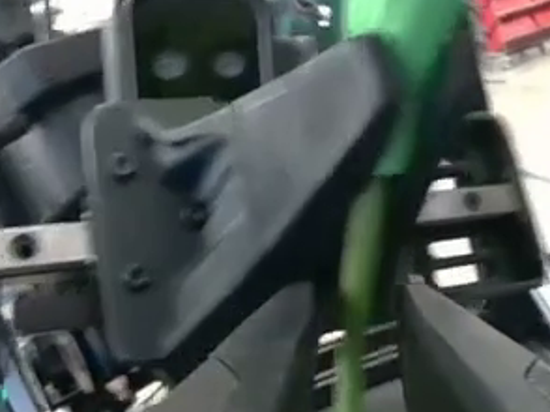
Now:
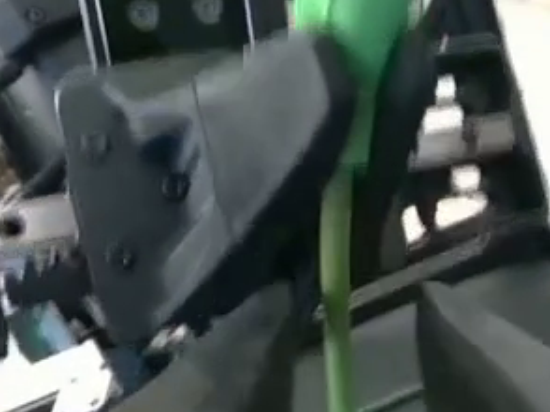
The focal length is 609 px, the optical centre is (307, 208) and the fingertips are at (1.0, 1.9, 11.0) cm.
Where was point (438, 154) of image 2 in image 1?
[441, 213]
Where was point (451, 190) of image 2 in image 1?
[447, 261]
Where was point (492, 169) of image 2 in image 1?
[491, 237]
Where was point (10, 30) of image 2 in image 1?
[23, 86]
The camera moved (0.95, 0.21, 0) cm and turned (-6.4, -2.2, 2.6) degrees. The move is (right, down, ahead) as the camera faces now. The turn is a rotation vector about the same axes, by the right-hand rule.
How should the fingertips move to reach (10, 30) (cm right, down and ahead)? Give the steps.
In image 1: (23, 86)
Lens distortion: small
With the camera's turn undone = (23, 86) rotated by (6.4, 2.2, -2.6) degrees = (37, 29)
Parallax in x = 37 - 10 = 27 px
Pixels from centre = 37 - 307 = -270 px
Depth = (focal length · move right - pixels from centre · move ahead) / parallax = (609 · 0.95 - (-270) · 0) / 27 = (578.55 - 0) / 27 = 578.55 / 27 = 21.4 cm
Right of the camera = (x - centre x) · depth / focal length = (10 - 307) · 21.4 / 609 = -10.4 cm
Down from the camera = (y - centre y) · depth / focal length = (30 - 208) · 21.4 / 609 = -6.3 cm
From the fingertips = (right, down, depth) - fingertips = (-10.4, -6.3, 21.4) - (1.0, 1.9, 11.0) = (-11.4, -8.2, 10.4) cm
Would closing now pinch that exact spot? no
